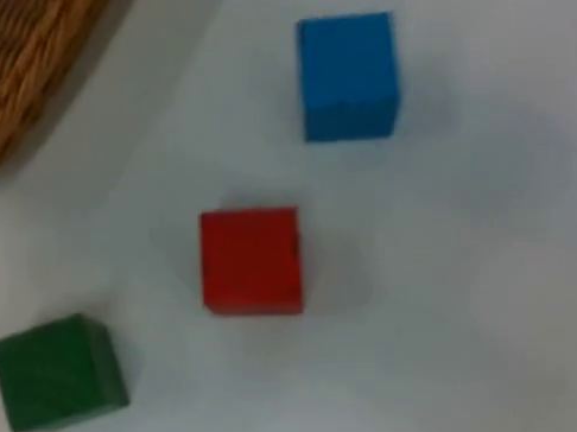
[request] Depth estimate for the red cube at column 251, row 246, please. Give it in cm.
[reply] 35.8
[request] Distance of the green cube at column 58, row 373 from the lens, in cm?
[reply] 35.6
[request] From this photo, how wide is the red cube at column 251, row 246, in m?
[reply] 0.048
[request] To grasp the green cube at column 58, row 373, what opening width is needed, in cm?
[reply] 6.1
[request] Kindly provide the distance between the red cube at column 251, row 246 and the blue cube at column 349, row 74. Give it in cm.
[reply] 10.2
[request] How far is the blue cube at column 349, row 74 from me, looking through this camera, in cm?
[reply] 36.9
